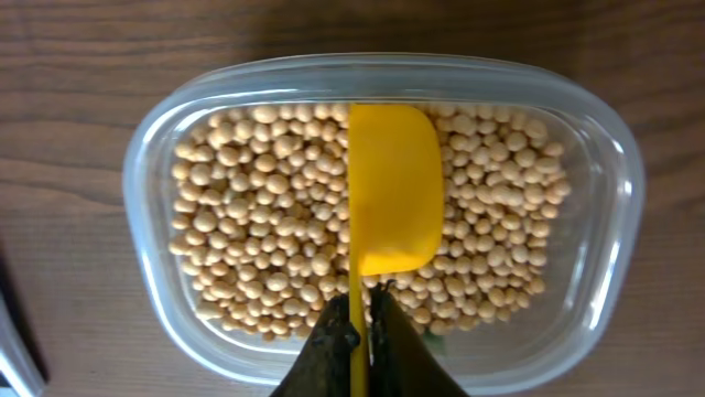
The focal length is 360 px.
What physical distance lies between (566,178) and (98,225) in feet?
0.78

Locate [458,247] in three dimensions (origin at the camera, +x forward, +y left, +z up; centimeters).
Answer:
(13.8, -4.3, -2.0)

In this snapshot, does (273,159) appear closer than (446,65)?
No

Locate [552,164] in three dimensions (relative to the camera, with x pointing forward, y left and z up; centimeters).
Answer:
(12.0, -6.9, 1.1)

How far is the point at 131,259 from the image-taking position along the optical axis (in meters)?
0.21

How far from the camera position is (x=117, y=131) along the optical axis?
0.18m

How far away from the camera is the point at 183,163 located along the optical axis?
119 mm

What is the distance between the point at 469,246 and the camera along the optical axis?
137 mm

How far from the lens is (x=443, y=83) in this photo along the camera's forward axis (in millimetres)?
98

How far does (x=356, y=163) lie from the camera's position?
0.11 metres

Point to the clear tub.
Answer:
[149,165]

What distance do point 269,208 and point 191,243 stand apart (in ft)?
0.10

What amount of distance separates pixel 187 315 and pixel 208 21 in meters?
0.13

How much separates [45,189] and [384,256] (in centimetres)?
20.3

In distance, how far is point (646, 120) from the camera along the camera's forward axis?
0.16m

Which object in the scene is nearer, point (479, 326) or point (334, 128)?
point (334, 128)

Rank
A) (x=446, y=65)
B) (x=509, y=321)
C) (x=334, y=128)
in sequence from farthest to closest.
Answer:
(x=509, y=321), (x=334, y=128), (x=446, y=65)

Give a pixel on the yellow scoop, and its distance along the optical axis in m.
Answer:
(393, 189), 0.110 m

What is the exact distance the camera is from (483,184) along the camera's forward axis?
0.13 metres

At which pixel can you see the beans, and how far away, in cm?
(264, 221), 12.9 cm
